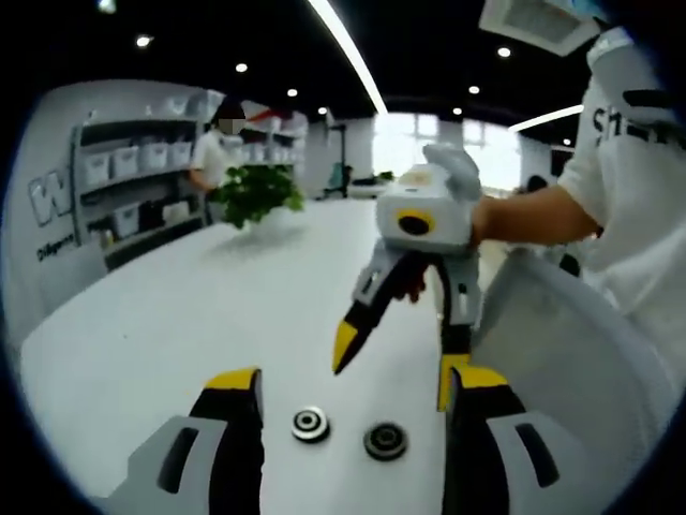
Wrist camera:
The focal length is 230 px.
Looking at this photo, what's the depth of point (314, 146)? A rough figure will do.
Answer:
around 187 inches
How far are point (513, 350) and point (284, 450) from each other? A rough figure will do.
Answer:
around 11 inches
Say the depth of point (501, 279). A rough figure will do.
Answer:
around 11 inches
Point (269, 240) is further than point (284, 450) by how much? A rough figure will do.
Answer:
around 26 inches
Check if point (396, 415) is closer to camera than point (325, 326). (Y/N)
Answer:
Y
